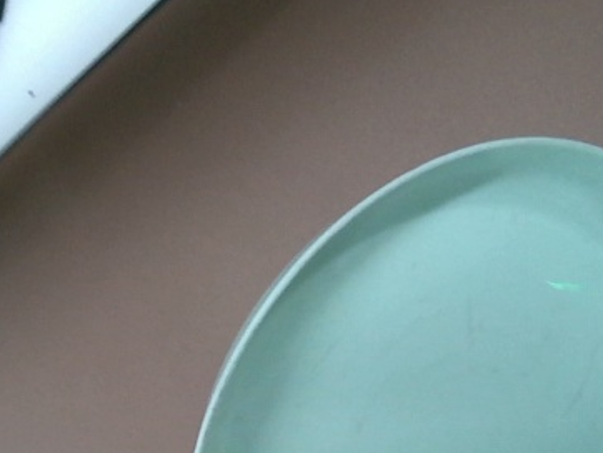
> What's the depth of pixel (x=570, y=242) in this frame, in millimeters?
192 millimeters.
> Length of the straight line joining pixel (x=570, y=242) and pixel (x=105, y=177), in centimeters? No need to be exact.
32 centimeters.
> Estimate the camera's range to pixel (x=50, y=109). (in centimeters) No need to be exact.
45 centimeters.
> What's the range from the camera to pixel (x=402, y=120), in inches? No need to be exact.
15 inches.
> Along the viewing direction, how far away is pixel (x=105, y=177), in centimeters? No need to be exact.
43 centimeters.
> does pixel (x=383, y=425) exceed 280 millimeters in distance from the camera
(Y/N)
N.
